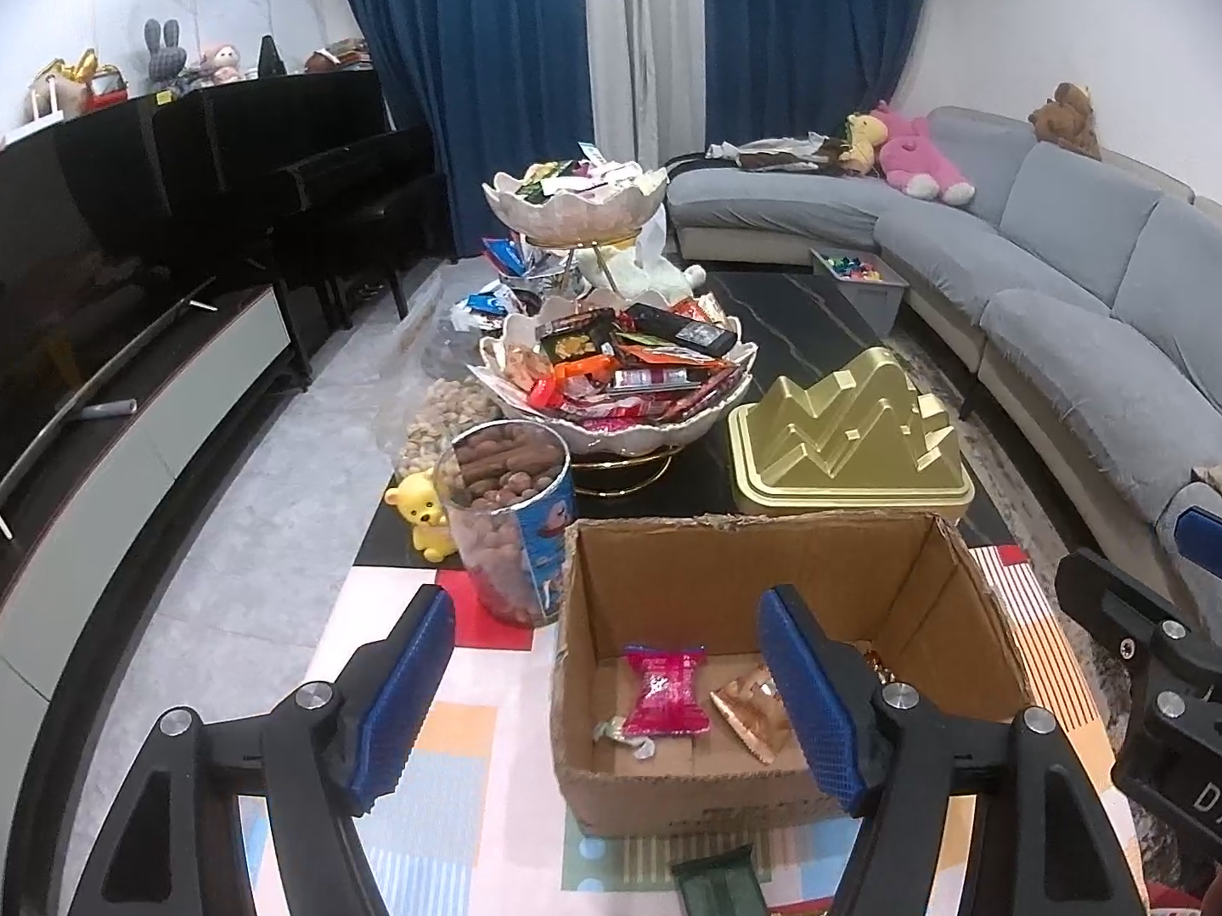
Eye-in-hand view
Input: pos of the snack canister relative to cam, x right, y down, z forward, in inches
Output: -3.1, 0.8, 15.8
